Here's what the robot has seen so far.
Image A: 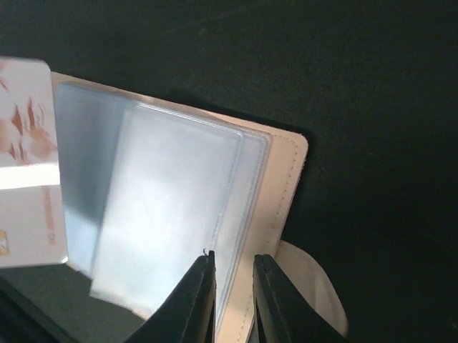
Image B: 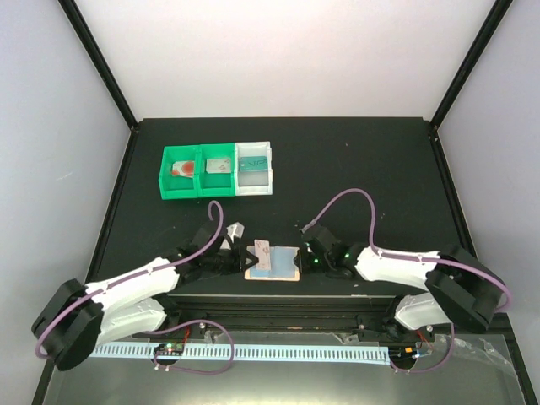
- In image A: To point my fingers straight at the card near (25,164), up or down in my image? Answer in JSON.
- {"result": "up"}
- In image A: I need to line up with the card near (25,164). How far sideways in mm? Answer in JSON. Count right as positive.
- {"right_mm": -84}
